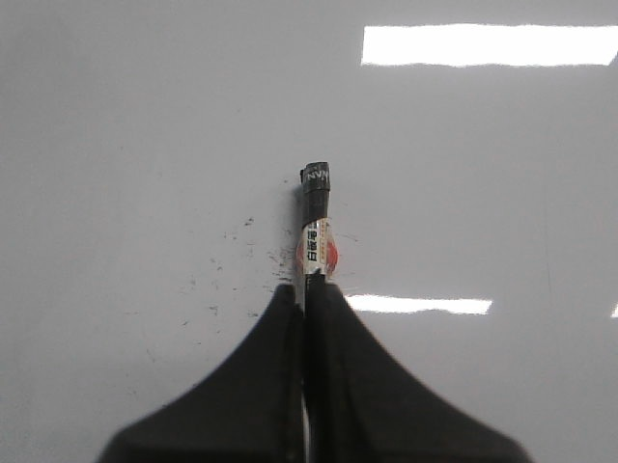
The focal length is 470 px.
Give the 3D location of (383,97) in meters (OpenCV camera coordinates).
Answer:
(0.059, -0.090, 0.376)

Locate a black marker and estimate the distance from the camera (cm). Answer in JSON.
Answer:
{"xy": [316, 227], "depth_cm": 31.5}

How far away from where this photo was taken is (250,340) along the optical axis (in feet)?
0.277

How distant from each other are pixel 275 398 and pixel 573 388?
333 millimetres

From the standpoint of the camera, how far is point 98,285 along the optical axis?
1.109ft

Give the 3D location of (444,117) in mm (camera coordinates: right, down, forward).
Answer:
(106, -74, 374)

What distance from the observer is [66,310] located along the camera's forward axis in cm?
33.3

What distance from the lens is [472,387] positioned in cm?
32.4

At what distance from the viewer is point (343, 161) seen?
36.4 cm

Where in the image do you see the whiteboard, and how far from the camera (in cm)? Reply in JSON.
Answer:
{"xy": [117, 145], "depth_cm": 36.3}

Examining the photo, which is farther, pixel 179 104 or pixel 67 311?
pixel 179 104

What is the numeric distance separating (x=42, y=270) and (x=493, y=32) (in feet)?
1.282

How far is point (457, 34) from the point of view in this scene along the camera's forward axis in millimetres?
390

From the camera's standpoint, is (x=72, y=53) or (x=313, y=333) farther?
(x=72, y=53)

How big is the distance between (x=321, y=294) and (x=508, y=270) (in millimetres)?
282

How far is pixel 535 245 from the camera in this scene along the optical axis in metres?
0.352

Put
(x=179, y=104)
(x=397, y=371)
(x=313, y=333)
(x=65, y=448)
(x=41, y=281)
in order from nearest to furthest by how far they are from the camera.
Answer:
(x=397, y=371) < (x=313, y=333) < (x=65, y=448) < (x=41, y=281) < (x=179, y=104)

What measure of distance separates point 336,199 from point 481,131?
0.126 metres

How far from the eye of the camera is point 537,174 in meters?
0.365
